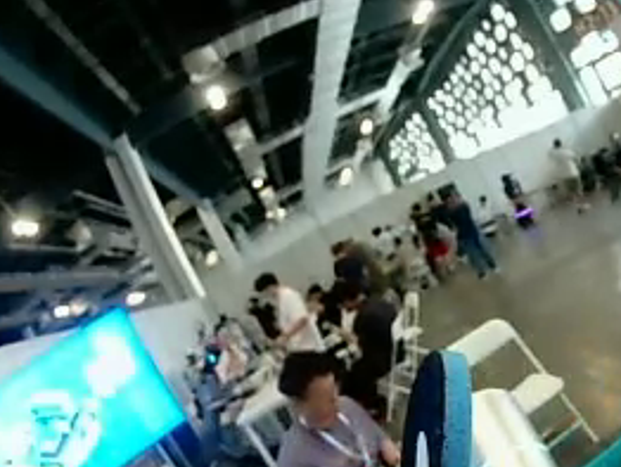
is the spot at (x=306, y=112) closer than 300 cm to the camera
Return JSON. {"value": false}
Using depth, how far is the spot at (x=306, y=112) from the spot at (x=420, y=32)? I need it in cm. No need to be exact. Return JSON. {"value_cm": 222}
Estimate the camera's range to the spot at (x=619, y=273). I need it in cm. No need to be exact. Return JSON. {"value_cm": 423}
